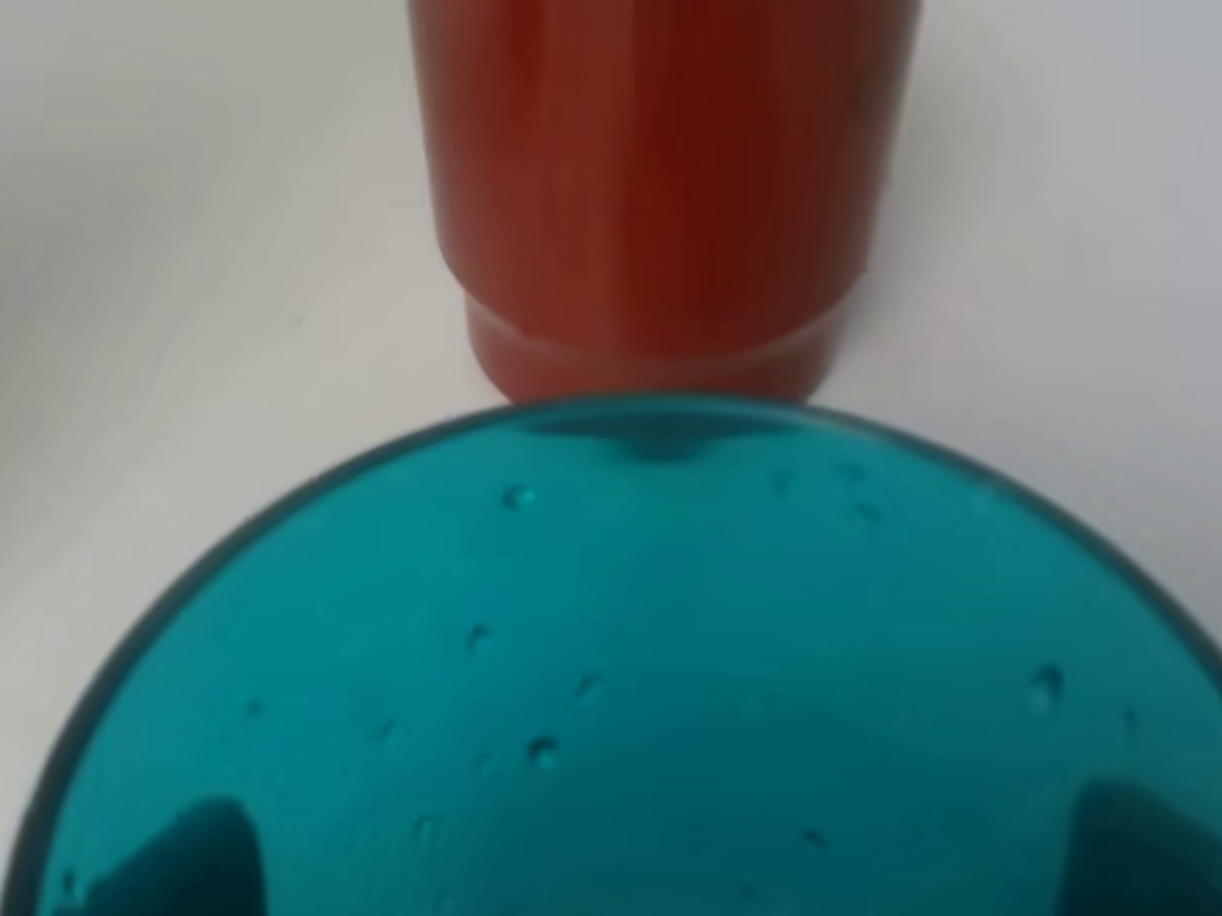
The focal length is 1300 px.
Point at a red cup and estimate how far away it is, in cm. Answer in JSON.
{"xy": [658, 170], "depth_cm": 18.2}
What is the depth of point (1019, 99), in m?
0.30
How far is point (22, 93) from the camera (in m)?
0.30
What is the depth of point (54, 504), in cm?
21.5
